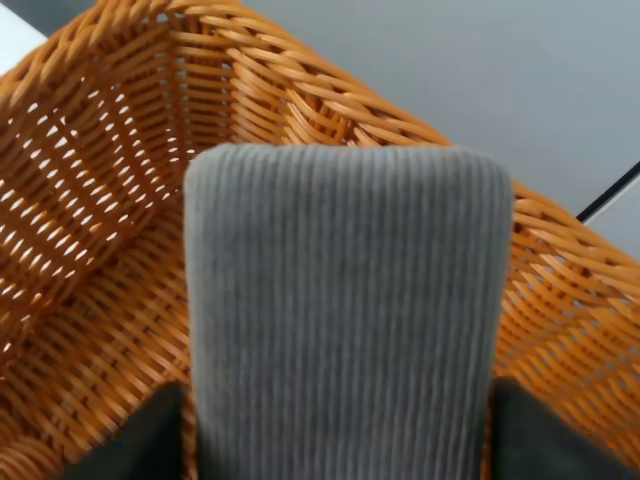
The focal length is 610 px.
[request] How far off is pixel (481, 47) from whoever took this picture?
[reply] It's about 15.8 inches away.
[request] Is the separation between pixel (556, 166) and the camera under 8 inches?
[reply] Nope
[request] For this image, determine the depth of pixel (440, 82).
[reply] The camera is 17.1 inches from pixel (440, 82).
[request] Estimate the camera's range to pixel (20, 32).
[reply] Looks like 13.9 inches.
